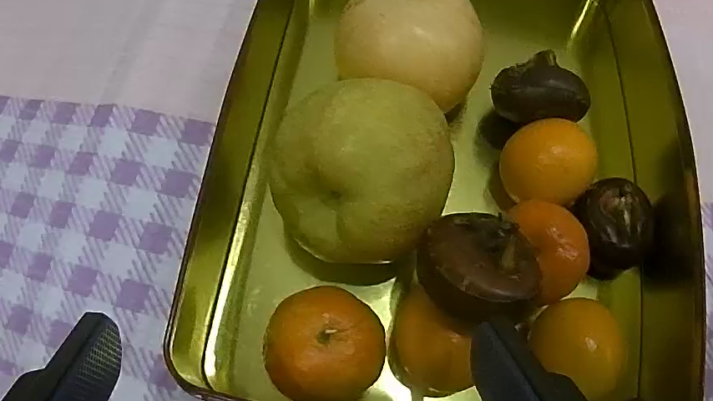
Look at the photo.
**Question:** need width of the green pear located at (363, 170)
[A] 0.036 metres
[B] 0.103 metres
[C] 0.061 metres
[D] 0.021 metres
**Answer:** [C]

**Question:** Find the distance between the gold metal tray and the camera.
[A] 0.089 metres
[B] 0.191 metres
**Answer:** [B]

**Question:** I want to know how far the oranges is from the camera.
[A] 0.105 metres
[B] 0.155 metres
[C] 0.230 metres
**Answer:** [B]

**Question:** What distance is the pale pear located at (409, 37) from the camera at?
[A] 0.183 metres
[B] 0.093 metres
**Answer:** [A]

**Question:** Say the depth of the green pear located at (363, 170).
[A] 0.210 metres
[B] 0.074 metres
[C] 0.148 metres
[D] 0.104 metres
**Answer:** [C]

